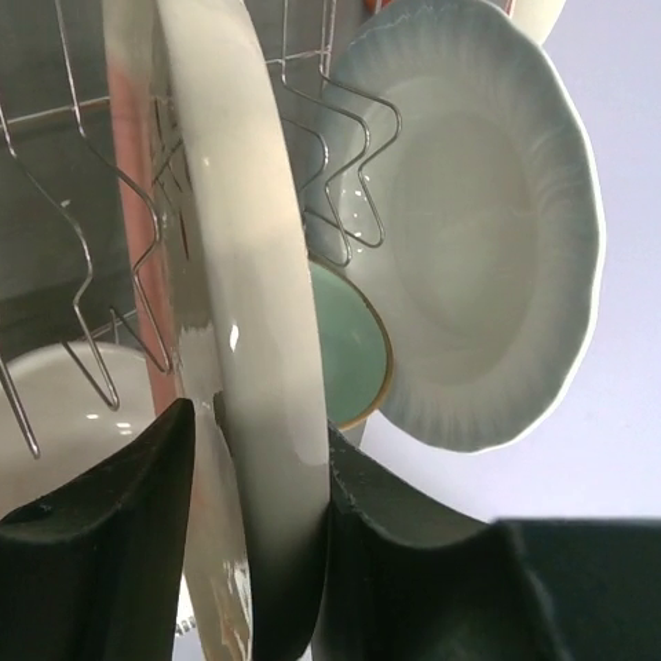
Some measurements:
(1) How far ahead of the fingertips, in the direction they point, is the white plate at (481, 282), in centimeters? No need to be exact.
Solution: 10 centimeters.
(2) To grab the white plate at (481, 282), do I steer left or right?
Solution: Right.
